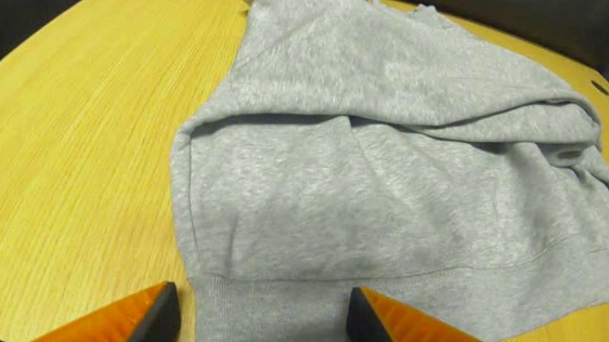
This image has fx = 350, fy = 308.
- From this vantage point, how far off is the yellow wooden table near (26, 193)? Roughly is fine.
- Around 153 mm.
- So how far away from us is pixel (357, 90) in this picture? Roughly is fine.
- Around 234 mm.
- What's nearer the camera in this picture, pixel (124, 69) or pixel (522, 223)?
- Pixel (522, 223).
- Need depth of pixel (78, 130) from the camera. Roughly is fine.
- Around 195 mm.
